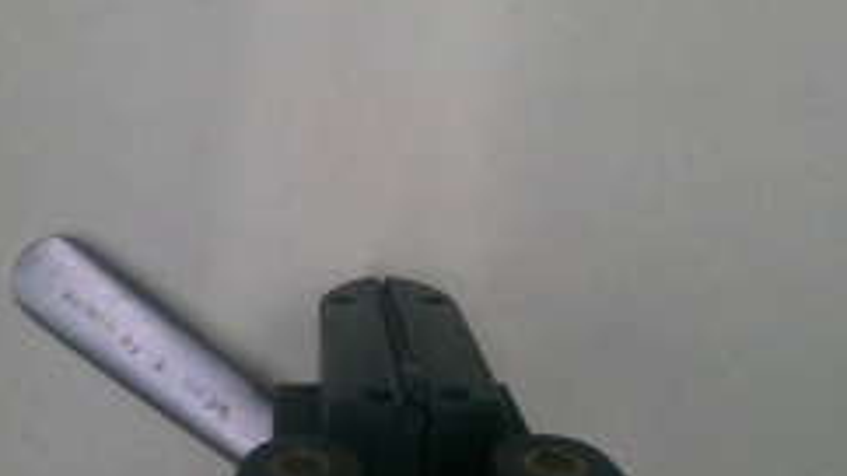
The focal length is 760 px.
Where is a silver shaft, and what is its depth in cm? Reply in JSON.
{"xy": [85, 302], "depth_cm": 11.3}
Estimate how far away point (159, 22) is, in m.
0.112
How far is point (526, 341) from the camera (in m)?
0.110
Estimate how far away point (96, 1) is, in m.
0.113
